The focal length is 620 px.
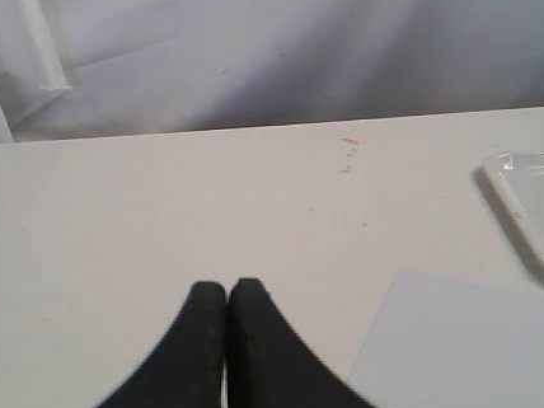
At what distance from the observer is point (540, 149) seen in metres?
0.62

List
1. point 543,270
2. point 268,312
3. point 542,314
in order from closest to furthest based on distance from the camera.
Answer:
point 268,312 < point 542,314 < point 543,270

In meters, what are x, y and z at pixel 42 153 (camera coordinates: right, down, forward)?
(-0.251, -0.056, 0.669)

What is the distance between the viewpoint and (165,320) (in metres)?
0.42

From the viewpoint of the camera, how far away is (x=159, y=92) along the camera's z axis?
2.677 ft

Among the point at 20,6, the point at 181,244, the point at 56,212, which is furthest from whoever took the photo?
the point at 20,6

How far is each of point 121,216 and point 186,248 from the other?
0.08 m

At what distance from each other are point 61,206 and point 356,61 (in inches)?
17.09

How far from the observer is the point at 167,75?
0.81m

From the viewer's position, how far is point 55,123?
84.9 cm

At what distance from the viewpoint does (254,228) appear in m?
0.52

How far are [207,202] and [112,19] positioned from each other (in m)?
0.35

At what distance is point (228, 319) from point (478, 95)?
0.81 meters

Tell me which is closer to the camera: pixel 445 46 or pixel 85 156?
pixel 85 156

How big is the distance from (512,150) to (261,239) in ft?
0.91

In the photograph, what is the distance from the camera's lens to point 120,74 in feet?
2.65

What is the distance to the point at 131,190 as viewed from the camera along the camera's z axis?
587mm

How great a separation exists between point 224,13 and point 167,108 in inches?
5.80

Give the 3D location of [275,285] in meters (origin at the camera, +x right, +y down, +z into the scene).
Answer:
(0.002, 0.058, 0.451)

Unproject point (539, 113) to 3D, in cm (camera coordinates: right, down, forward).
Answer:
(28.3, -9.7, 69.3)

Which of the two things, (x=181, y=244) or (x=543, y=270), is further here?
(x=181, y=244)

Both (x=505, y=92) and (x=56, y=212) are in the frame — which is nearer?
(x=56, y=212)

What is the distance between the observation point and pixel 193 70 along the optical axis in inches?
31.54
